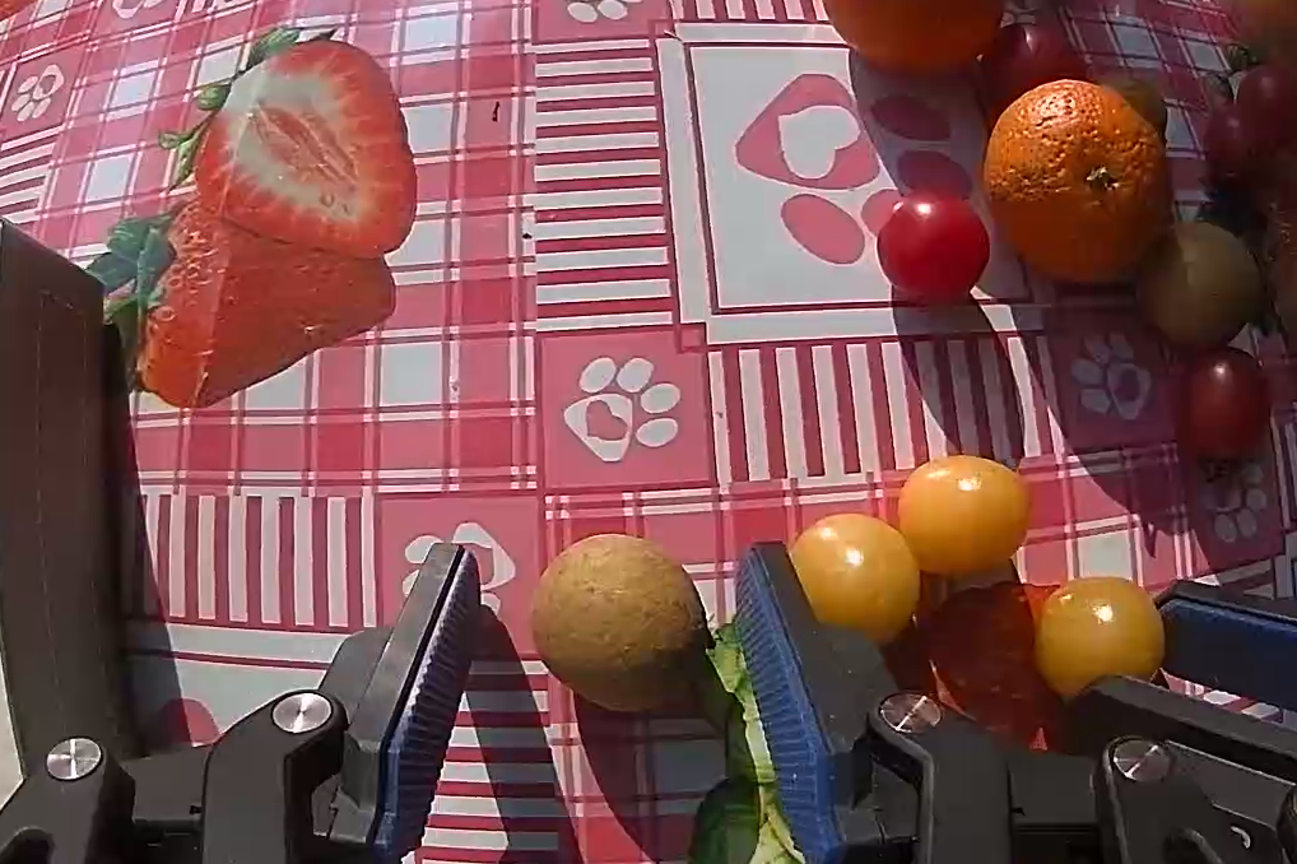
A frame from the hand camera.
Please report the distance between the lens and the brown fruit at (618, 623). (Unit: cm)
10 cm from the camera.
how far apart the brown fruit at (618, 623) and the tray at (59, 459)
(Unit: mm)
About 104 mm.
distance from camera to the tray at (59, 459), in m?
Depth: 0.12 m.
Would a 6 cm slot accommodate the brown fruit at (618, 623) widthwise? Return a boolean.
True
